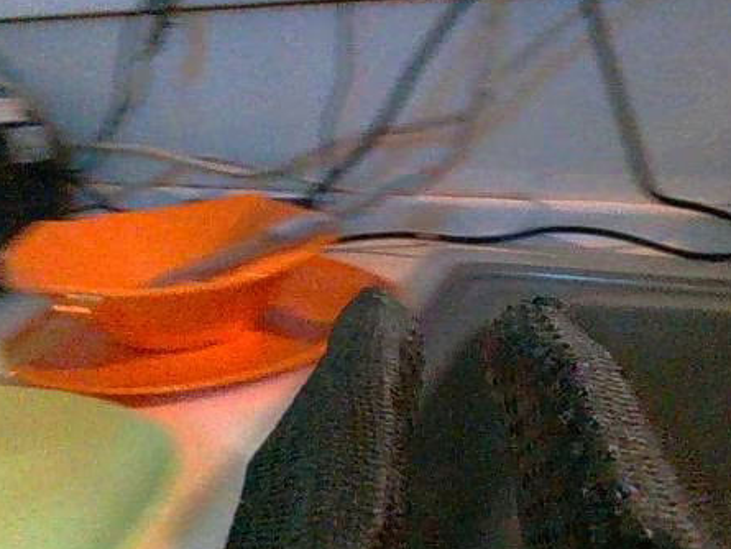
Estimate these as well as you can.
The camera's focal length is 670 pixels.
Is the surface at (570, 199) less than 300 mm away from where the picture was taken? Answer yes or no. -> no
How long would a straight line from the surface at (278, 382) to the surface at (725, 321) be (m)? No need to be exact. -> Approximately 0.28 m.
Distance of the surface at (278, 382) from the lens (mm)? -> Depth: 350 mm.
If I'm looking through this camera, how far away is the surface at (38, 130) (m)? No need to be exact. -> Close to 0.63 m.
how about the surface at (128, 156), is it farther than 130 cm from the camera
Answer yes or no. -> no
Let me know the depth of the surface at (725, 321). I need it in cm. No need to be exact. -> Somewhere near 40 cm.
